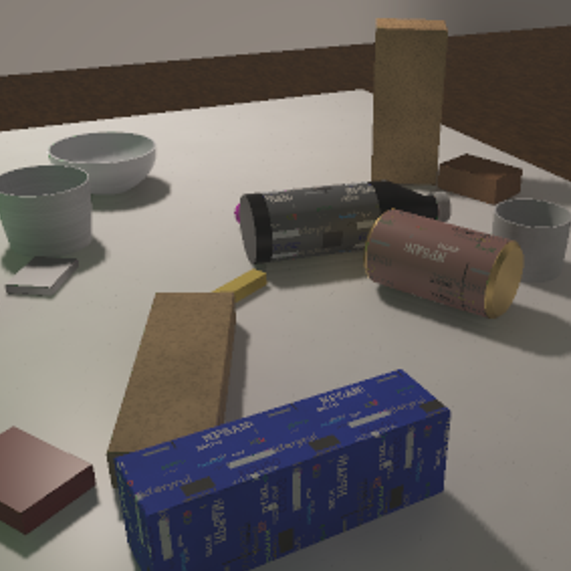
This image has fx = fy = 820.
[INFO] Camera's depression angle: 27°
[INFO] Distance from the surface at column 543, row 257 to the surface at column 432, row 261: 12.3 centimetres
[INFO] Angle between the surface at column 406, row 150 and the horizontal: 90°
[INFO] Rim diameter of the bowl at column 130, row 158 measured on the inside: 11.0 centimetres
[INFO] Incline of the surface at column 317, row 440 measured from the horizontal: 0°
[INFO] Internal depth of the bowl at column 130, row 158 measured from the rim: 4.3 centimetres
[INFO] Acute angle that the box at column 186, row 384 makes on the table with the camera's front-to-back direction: 1°
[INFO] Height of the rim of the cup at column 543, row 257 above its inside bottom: 5.2 centimetres
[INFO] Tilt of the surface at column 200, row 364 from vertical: 90°
